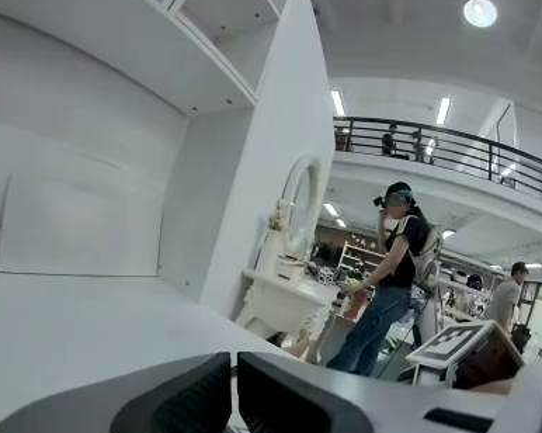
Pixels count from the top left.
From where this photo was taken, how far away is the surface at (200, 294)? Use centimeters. 45.3cm
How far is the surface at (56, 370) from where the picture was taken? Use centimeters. 11.4cm
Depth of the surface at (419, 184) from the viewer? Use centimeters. 316.7cm
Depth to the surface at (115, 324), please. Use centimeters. 24.8cm
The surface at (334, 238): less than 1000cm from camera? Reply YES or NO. YES
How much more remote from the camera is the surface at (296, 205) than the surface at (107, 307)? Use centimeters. 137.3cm
